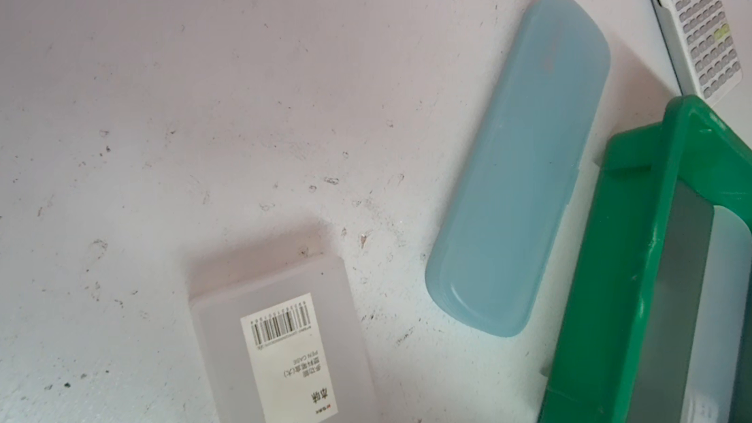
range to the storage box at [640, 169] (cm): 30.8
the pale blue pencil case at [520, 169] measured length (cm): 21.9
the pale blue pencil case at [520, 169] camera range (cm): 28.6
